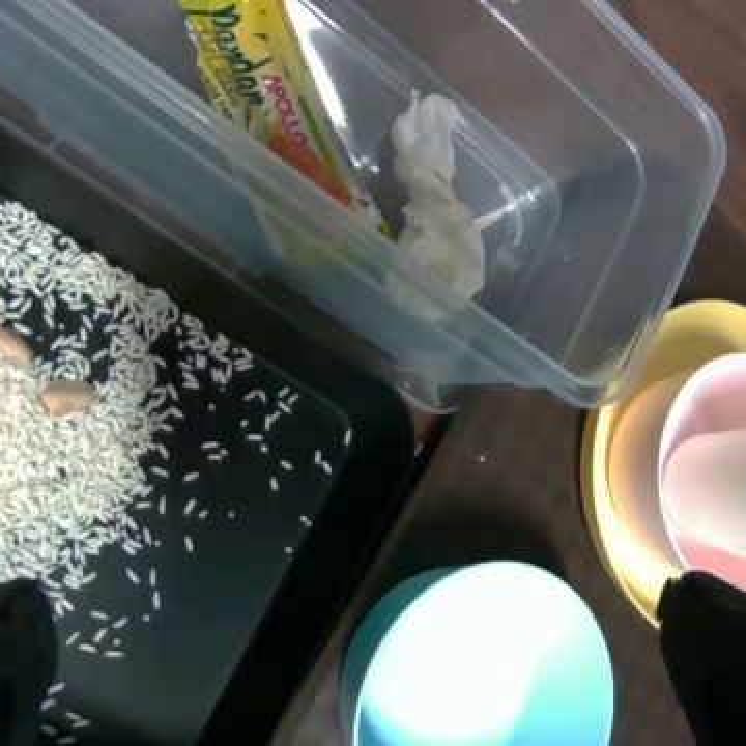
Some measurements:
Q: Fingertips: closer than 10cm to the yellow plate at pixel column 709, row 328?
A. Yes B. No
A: B
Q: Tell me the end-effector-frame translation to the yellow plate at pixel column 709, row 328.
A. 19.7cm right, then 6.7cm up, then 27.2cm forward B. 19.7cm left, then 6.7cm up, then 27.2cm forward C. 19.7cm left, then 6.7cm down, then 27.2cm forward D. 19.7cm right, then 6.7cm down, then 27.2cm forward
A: D
